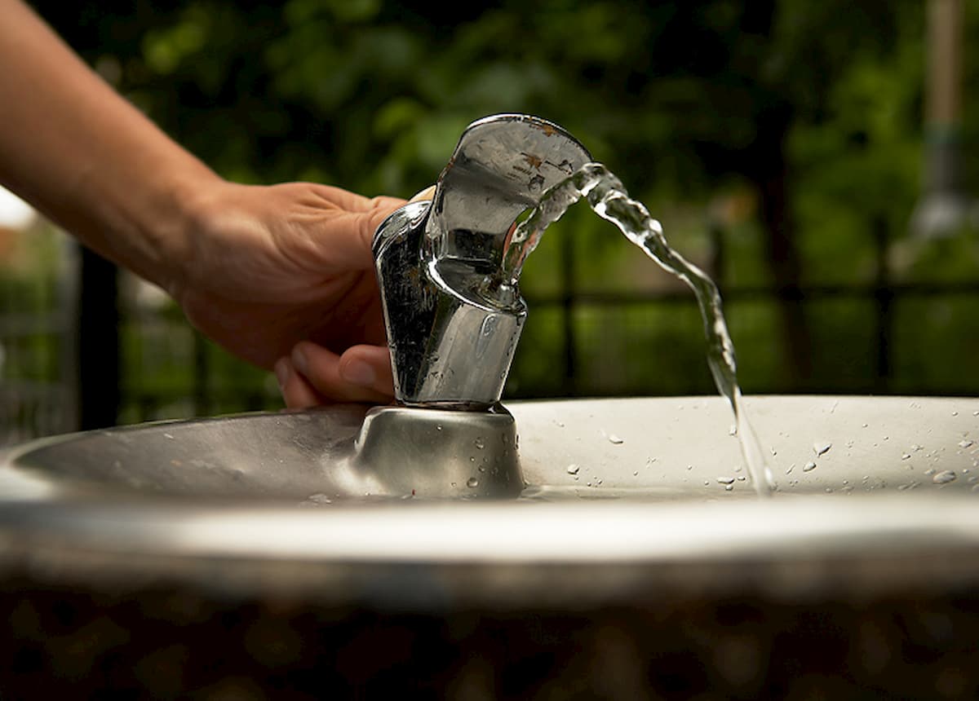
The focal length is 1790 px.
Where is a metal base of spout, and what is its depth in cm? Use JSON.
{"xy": [441, 451], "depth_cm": 60.7}
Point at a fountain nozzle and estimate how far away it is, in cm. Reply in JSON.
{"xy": [461, 261], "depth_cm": 62.0}
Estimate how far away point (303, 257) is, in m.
0.74
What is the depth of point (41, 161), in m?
0.80
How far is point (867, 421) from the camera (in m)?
0.68
